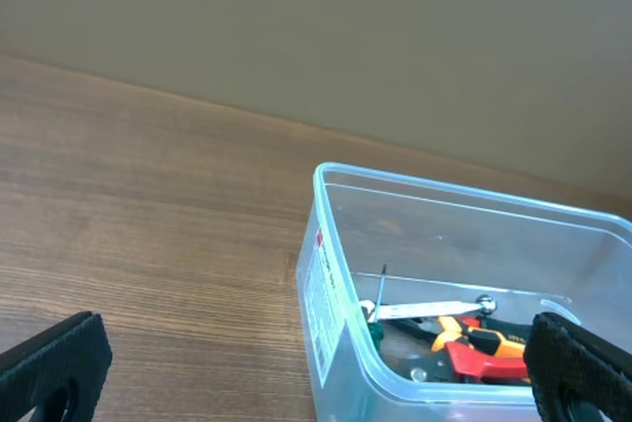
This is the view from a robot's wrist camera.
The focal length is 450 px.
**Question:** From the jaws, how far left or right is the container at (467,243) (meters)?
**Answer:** Looks like 0.126 m to the right.

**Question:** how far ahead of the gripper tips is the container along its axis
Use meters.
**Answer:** 0.249 m.

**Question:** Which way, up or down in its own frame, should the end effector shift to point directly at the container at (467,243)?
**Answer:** It's down in the gripper's frame.

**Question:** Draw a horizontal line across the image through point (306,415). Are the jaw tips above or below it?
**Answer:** In the image, the jaw tips are above point (306,415).

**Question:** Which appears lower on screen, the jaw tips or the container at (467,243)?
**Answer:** In the picture, the jaw tips appear lower than the container at (467,243).

